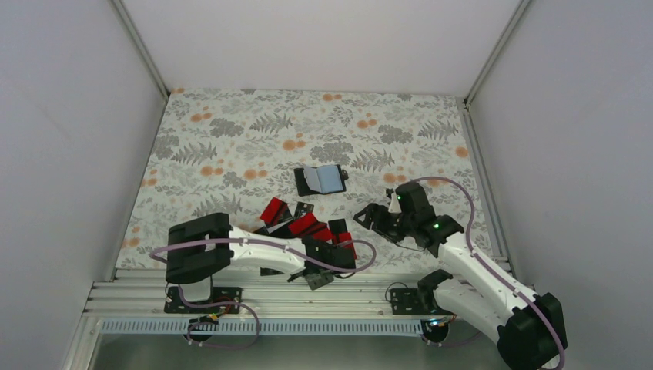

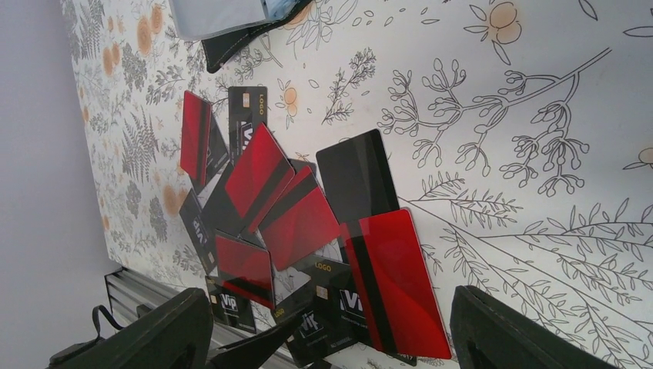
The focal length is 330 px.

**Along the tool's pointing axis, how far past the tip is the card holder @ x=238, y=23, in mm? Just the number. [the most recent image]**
172

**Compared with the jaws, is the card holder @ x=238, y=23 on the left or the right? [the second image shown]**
left

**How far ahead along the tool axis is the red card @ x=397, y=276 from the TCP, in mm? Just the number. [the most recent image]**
82

